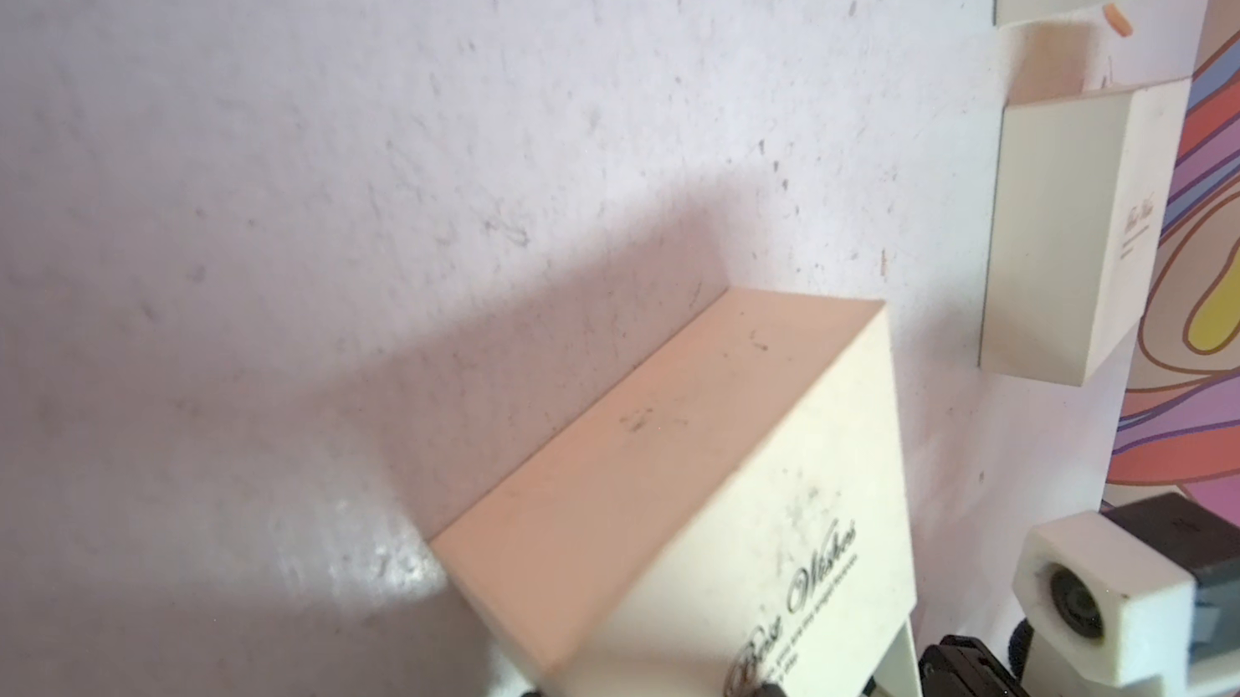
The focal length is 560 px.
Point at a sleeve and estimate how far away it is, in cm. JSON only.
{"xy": [613, 478], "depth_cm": 8.5}
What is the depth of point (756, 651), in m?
0.090
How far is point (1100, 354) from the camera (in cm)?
21.4
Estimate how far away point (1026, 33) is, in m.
0.196
